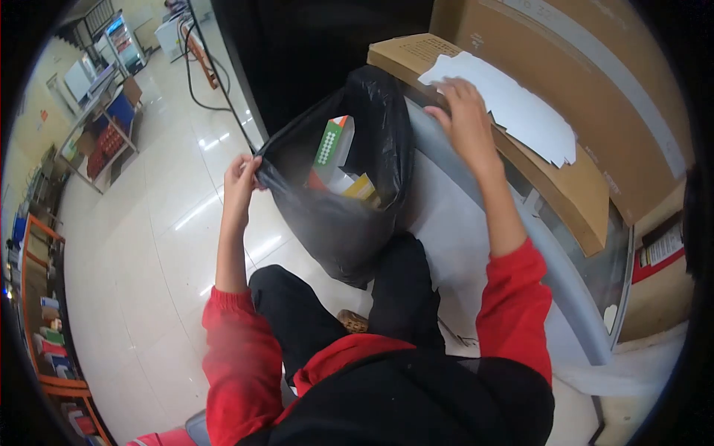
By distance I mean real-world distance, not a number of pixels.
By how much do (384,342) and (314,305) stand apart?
0.246 meters

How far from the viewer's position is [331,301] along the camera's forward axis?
1006 millimetres

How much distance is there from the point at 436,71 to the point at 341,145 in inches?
12.07

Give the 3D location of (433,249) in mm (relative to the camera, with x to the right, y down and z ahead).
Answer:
(230, 79, 618)

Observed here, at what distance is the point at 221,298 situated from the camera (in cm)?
28.5

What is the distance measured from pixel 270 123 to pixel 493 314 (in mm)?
723

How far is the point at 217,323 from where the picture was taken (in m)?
0.269

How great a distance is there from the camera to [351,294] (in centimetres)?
106.8

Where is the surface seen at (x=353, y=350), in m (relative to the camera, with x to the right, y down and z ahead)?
(0.004, 0.268, 0.425)

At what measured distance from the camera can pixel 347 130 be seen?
1.808ft

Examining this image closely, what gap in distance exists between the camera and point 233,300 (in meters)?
0.296

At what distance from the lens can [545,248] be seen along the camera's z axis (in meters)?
0.278

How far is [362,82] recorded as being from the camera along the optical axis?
434mm

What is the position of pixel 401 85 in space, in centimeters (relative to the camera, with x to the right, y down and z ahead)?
(10.1, -27.8, 40.5)

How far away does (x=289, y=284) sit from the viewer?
62.2 centimetres
